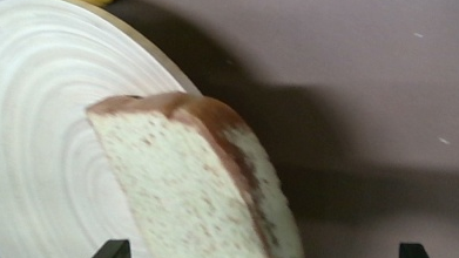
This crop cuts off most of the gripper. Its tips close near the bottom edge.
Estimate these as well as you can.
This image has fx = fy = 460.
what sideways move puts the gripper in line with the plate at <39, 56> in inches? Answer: 6.0 in to the left
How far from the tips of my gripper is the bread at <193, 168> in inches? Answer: 1.9 in
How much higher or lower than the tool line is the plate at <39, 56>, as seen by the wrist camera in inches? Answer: 2.5 in up
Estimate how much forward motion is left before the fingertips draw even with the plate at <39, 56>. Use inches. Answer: 5.3 in
